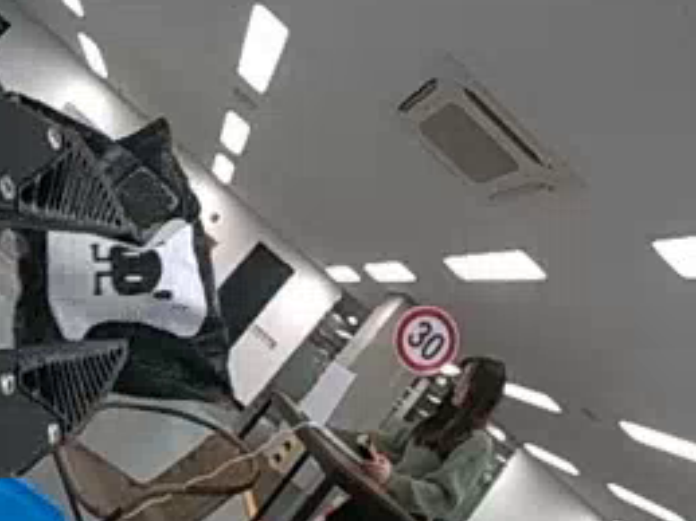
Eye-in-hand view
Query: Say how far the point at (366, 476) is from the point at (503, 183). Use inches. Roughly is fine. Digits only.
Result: 89
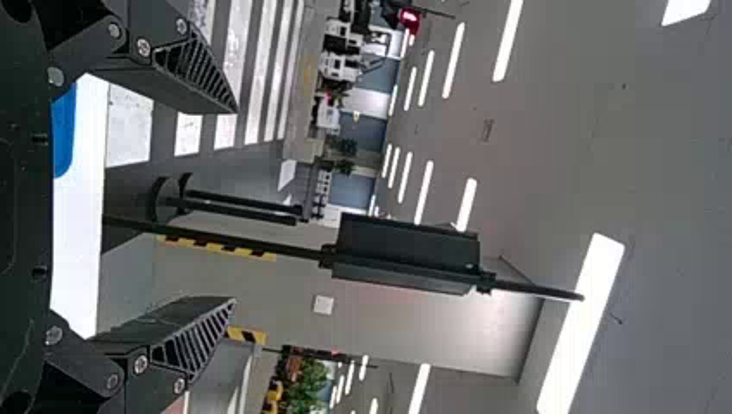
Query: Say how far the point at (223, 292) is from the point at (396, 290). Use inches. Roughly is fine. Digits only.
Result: 46
